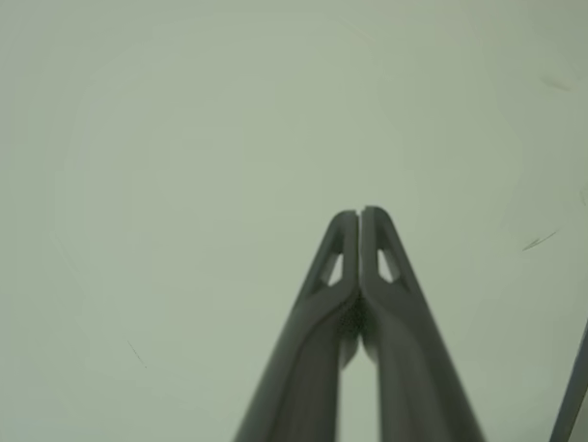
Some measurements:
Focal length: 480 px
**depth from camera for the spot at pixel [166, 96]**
51.0 centimeters or so.

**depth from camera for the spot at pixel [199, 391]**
79.1 centimeters or so.

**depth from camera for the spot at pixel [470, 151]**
58.3 centimeters or so.

